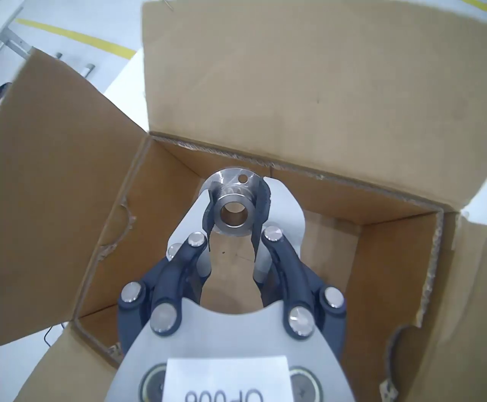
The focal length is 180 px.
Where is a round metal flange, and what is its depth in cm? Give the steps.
Pixel: (234, 187)
Endpoints: (222, 233), (232, 167)
Span in the image = sqrt((232 - 222)^2 + (233 - 167)^2) = 67 px
Real span ≈ 4.9 cm
Depth = focal length * real span / span in the image = 180 * 4.9 / 67 = 13.2 cm
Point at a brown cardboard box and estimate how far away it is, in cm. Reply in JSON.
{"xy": [360, 106], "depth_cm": 12.3}
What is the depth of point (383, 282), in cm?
17.6
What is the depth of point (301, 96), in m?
0.134
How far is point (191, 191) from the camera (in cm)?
31.1
